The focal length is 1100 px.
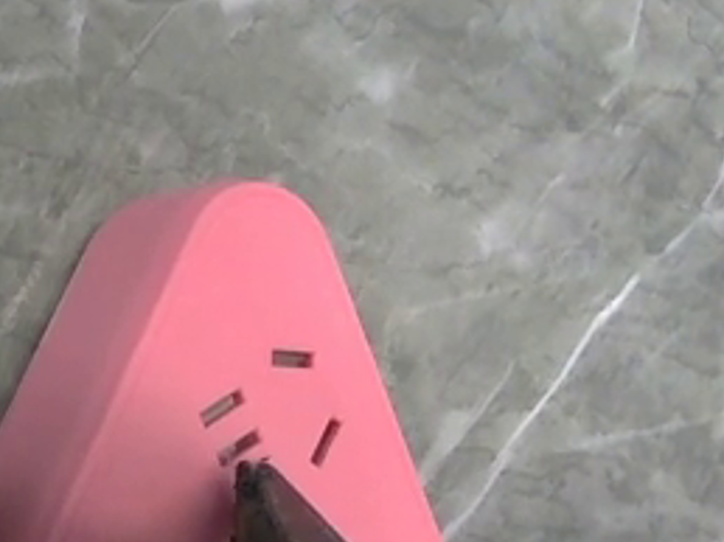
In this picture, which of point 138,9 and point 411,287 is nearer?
point 138,9

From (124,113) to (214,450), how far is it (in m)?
0.061

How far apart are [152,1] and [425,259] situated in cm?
6.9

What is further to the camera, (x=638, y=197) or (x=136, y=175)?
(x=638, y=197)

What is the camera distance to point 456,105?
0.214 metres

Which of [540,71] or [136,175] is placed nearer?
[136,175]

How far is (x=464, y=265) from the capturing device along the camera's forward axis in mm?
215

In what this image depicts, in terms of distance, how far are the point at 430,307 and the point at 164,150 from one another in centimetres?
6.0

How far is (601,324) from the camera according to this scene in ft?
0.765

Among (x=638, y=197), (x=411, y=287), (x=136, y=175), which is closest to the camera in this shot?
(x=136, y=175)

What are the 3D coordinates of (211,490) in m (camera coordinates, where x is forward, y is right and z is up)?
(0.148, -0.020, -0.030)

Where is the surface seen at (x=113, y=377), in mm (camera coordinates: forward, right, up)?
(143, -33, -14)

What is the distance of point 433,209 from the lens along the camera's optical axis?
8.30 inches

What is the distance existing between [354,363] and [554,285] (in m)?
0.073

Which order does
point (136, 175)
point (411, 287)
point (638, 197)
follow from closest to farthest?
point (136, 175) < point (411, 287) < point (638, 197)

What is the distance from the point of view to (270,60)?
0.632 ft

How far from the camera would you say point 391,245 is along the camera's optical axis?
0.676ft

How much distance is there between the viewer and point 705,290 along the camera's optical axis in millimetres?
248

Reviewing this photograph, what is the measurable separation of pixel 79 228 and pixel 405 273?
6.3cm

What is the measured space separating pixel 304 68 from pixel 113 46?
0.035 metres

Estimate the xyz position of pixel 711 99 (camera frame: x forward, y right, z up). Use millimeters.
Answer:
(248, 71, 35)

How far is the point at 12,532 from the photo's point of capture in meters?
0.137

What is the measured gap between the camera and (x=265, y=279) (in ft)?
0.511
